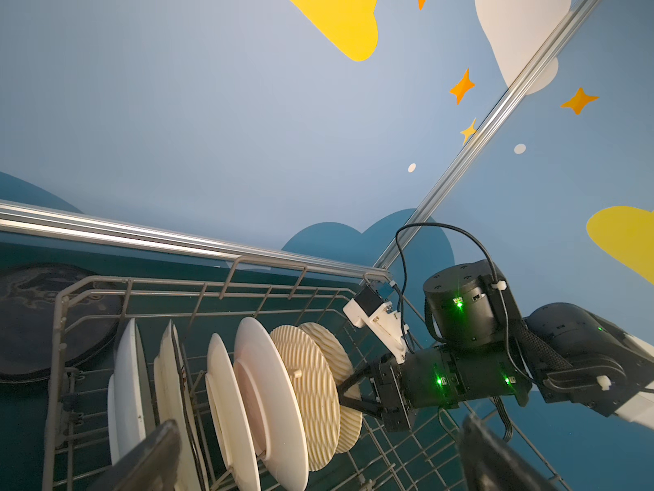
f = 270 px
Prompt: Estimate how far from the lens the point at (x=242, y=67) is. Use a full sentence.
Response: Relative to the camera, the point at (x=242, y=67) sits at a depth of 17.5 inches.

Prompt: farther from camera: the point at (x=641, y=182) than the point at (x=244, y=66)? Answer yes or no.
Response: Yes

Prompt: Could you work out the distance between the point at (x=81, y=129) and the point at (x=242, y=67)? Use a full sentence.
Response: The vector from the point at (x=81, y=129) to the point at (x=242, y=67) has a length of 9.5 inches.

Prompt: the camera and the point at (x=641, y=230) more than 60 inches apart? Answer yes or no.
Response: No

Prompt: Judge whether the point at (x=397, y=64) lies more than 10 inches away from the camera. Answer yes or no.
Response: Yes

Prompt: From the camera, how far is the point at (x=592, y=359)? Use a full sentence.
Response: Seen from the camera, the point at (x=592, y=359) lies at a depth of 8.9 inches.

Prompt: So how far away from us is the point at (x=81, y=129) in this picture? Use a full sentence.
Response: The camera is separated from the point at (x=81, y=129) by 15.4 inches.

